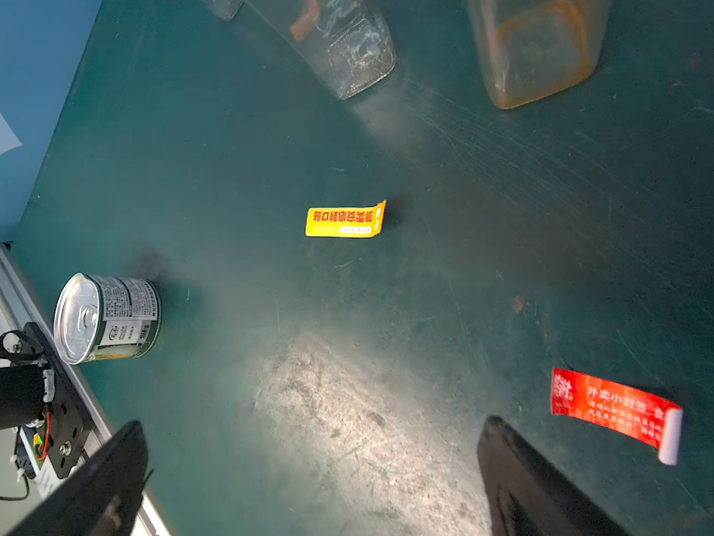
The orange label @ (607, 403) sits 17 cm from the gripper's fingertips.
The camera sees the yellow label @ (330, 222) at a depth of 28 cm.
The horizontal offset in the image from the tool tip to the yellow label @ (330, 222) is 2 cm to the right.
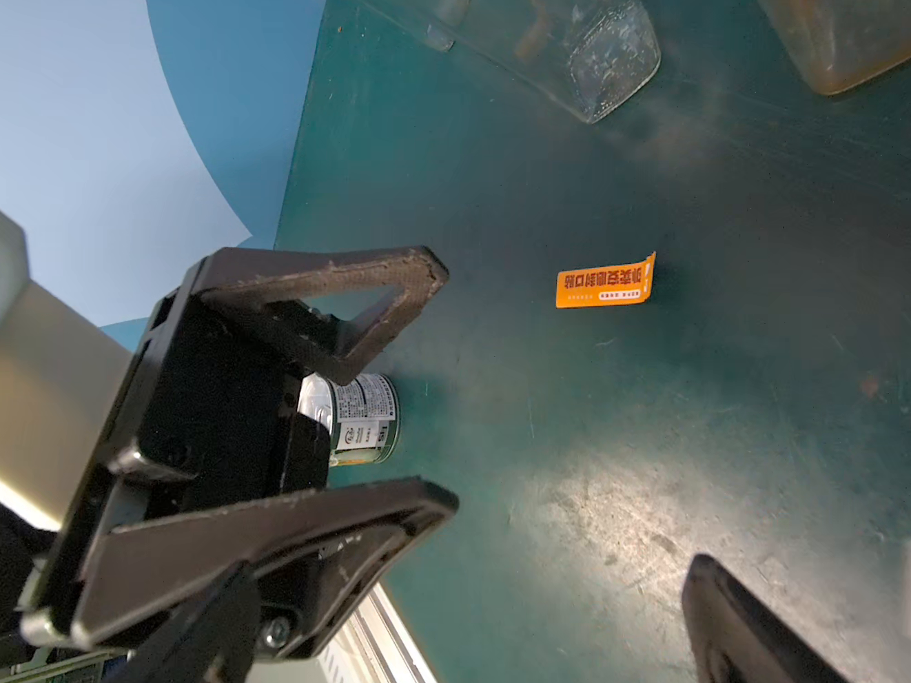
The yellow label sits 20 cm from the gripper's fingertips.
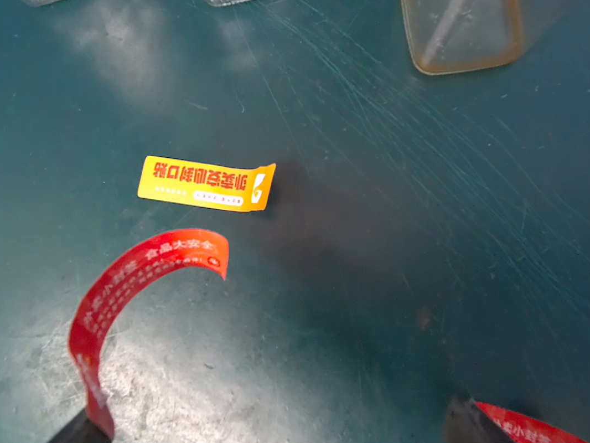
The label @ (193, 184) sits 12 cm from the gripper's fingertips.
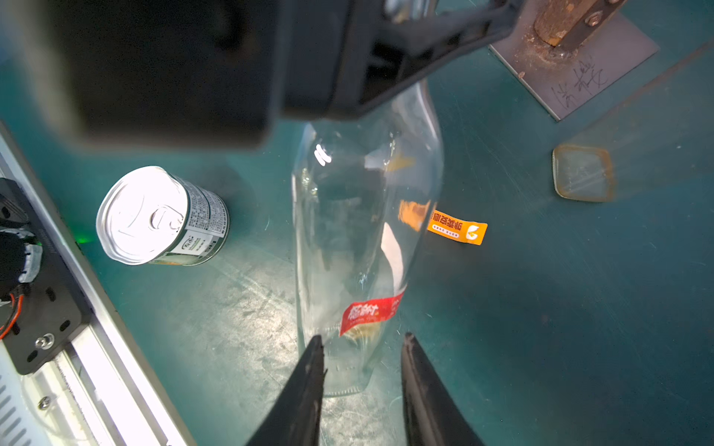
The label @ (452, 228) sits 19 cm from the gripper's fingertips.
